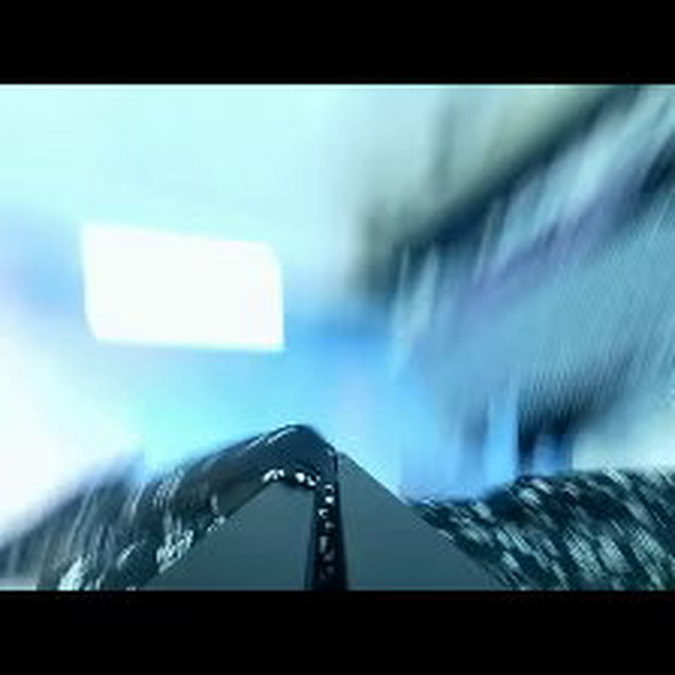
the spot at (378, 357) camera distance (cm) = 102.4
